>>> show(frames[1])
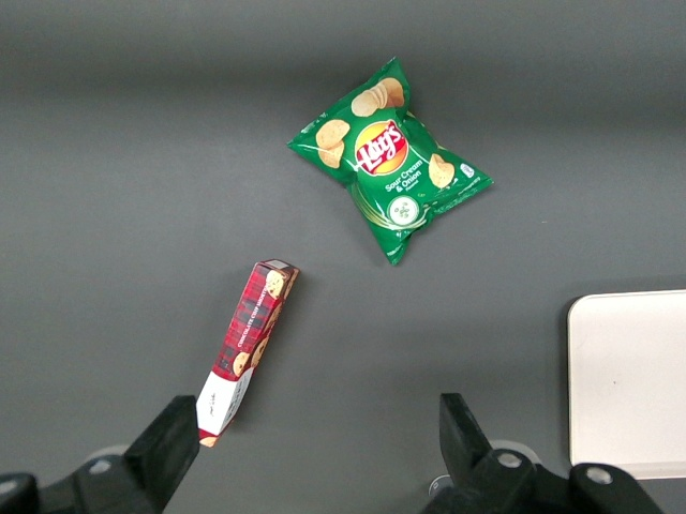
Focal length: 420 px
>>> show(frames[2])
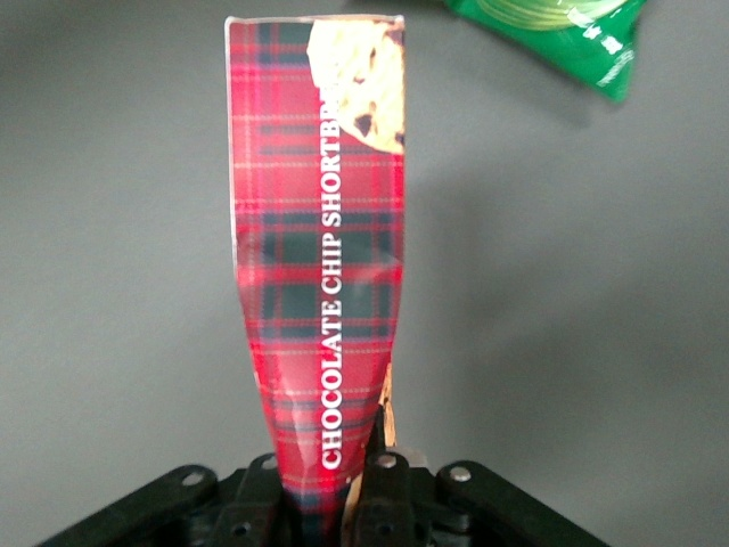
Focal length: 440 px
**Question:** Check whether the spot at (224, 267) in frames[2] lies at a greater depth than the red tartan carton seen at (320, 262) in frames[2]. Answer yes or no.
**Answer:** Yes.

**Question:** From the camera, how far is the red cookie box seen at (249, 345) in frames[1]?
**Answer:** About 19.5 in from the camera.

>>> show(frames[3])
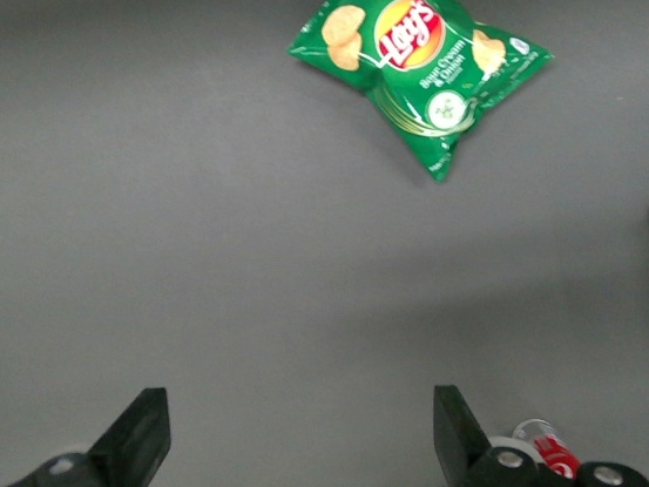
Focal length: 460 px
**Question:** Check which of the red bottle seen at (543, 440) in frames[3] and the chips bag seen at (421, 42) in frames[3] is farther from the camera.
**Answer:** I'd go with the red bottle.

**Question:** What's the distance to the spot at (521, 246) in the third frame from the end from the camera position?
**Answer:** Its depth is about 22.6 in.

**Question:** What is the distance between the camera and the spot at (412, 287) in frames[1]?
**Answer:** Looks like 22.8 in.

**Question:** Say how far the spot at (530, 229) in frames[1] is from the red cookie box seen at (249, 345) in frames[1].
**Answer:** About 15.9 in apart.

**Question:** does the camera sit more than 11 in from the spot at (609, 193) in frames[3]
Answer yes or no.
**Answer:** Yes.

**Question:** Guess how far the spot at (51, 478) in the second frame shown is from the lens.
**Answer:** I'd say 14.7 in.

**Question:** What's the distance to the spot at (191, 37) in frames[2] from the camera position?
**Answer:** I'd say 12.5 in.

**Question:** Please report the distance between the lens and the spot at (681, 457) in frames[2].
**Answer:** That's 12.3 in.

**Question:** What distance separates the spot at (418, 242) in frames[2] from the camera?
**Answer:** Around 12.4 in.

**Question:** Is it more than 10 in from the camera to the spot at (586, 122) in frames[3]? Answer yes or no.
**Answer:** Yes.

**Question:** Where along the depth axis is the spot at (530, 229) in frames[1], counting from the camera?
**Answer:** The camera is 22.6 in from the spot at (530, 229) in frames[1].

